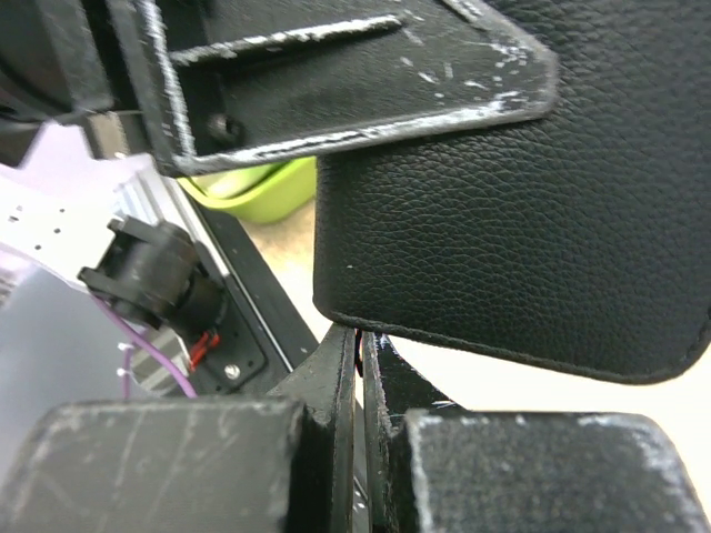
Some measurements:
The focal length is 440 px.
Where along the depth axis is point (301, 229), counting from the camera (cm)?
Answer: about 50.6 centimetres
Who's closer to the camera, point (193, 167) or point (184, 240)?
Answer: point (193, 167)
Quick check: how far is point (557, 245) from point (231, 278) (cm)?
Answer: about 45.6 centimetres
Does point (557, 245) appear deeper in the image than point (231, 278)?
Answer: no
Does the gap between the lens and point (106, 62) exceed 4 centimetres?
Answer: yes
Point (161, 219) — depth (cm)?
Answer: about 58.9 centimetres
